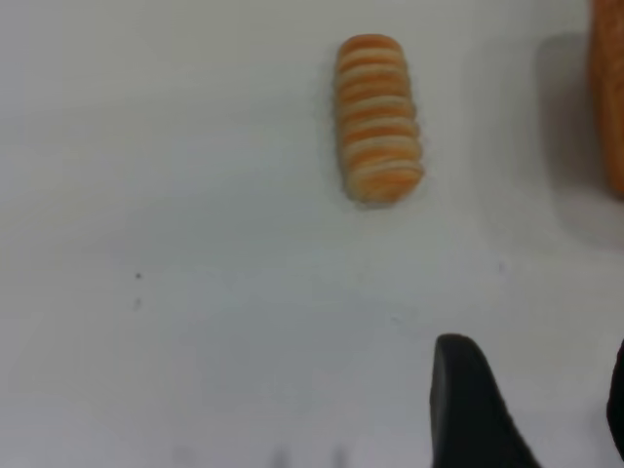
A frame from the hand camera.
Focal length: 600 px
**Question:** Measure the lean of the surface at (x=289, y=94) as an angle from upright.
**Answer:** 90 degrees

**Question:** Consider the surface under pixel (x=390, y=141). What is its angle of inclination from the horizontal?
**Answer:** 3 degrees

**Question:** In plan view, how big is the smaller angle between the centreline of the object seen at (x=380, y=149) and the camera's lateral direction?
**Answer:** 86 degrees

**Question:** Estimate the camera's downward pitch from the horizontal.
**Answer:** 68 degrees

